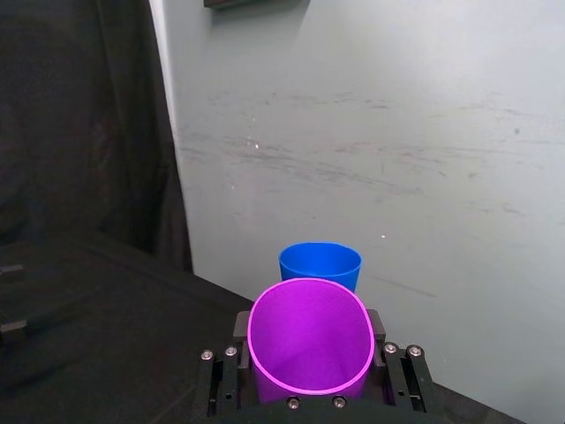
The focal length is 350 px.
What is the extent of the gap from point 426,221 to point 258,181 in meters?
0.40

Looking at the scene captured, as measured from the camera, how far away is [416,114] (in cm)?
57.0

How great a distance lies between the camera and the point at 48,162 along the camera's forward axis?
2.521ft

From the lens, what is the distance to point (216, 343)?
439 millimetres

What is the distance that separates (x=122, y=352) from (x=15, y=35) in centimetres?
68.2

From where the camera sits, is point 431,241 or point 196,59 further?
point 196,59

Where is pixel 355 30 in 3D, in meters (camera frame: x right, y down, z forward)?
(0.127, -0.315, 0.596)

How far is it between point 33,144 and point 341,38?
672 millimetres

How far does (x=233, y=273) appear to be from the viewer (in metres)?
0.99

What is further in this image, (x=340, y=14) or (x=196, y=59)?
(x=196, y=59)

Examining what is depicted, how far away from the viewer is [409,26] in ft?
1.78

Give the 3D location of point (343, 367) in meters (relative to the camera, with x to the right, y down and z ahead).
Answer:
(0.030, 0.076, 0.168)

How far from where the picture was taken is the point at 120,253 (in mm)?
680

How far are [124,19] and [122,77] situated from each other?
136mm

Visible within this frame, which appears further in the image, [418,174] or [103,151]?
[103,151]

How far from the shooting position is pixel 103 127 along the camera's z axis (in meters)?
0.84

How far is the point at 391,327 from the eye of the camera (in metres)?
0.71

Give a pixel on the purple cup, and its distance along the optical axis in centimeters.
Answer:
(310, 340), 17.4 centimeters

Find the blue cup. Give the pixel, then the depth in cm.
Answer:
(319, 264), 30.2 cm
